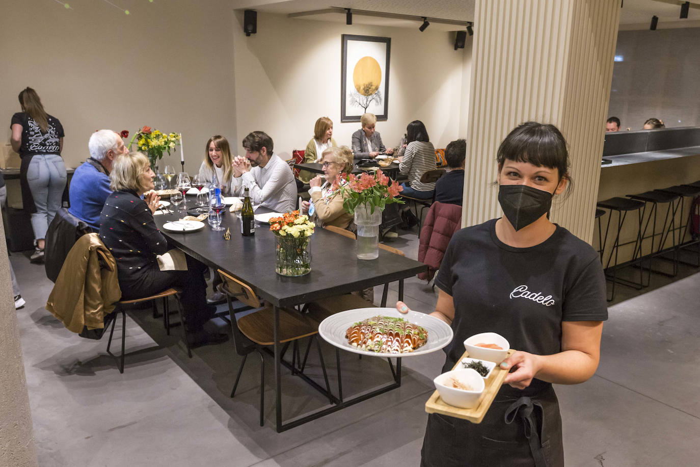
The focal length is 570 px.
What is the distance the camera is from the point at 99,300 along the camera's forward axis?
11.1 ft

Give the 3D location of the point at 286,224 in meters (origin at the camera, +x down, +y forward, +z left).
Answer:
(-0.05, 2.94, 0.33)

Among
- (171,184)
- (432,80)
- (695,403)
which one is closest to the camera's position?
(695,403)

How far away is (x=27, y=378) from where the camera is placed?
11.6ft

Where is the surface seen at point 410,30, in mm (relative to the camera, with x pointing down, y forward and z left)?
(-3262, 9195, -970)

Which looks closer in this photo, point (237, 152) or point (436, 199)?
point (436, 199)

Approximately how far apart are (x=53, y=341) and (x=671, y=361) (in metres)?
4.20

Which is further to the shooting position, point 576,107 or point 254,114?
point 254,114

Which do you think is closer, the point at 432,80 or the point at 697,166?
the point at 697,166

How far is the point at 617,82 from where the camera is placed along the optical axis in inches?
366

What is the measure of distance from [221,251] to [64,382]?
124 centimetres

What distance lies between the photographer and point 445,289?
1.59 metres

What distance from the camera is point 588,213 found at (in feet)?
11.6

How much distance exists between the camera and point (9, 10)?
5.76m

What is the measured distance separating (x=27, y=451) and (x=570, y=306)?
163cm

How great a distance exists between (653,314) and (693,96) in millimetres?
5537

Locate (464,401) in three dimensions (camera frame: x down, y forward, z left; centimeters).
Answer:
(33, 112, -23)

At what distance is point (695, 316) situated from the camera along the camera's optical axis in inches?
178

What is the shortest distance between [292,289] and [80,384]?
5.32 ft

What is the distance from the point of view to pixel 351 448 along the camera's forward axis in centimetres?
282

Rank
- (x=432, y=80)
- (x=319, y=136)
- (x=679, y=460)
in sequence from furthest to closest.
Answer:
1. (x=432, y=80)
2. (x=319, y=136)
3. (x=679, y=460)

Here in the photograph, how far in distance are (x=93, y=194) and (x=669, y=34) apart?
849cm

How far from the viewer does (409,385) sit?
11.3ft
